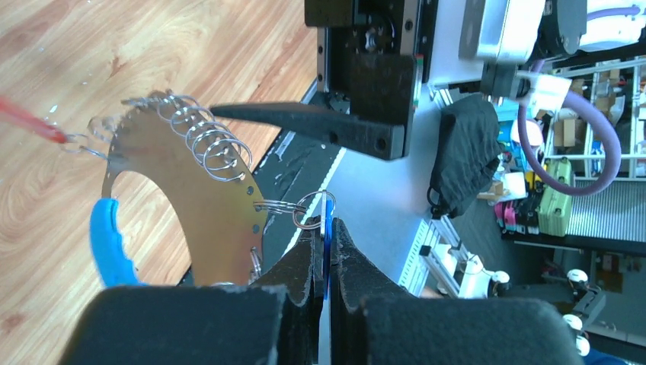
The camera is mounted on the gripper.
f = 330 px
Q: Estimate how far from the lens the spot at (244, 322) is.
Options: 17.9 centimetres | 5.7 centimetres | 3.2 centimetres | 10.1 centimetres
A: 3.2 centimetres
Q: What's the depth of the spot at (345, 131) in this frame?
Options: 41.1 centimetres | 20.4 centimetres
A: 20.4 centimetres
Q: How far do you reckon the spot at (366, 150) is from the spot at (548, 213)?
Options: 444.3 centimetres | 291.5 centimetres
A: 444.3 centimetres
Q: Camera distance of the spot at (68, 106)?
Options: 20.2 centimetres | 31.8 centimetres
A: 31.8 centimetres
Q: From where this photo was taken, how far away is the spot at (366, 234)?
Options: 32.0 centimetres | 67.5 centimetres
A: 67.5 centimetres
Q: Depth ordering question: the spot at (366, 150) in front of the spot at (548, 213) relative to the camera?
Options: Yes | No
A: Yes
